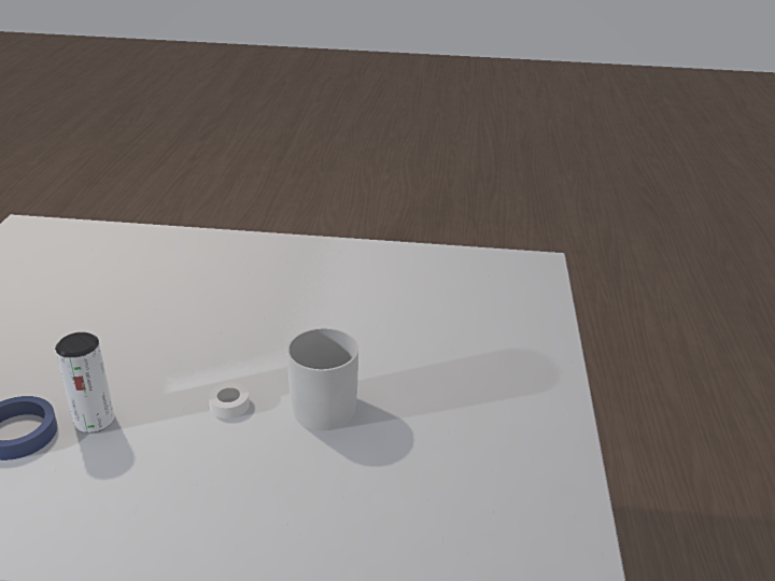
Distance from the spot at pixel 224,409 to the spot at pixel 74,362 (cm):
20.5 centimeters
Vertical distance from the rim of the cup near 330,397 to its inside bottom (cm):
10.0 centimeters
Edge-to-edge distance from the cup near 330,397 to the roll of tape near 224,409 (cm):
6.0 centimeters
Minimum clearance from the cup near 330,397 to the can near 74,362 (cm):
23.7 centimeters
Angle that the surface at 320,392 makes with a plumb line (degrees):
1 deg
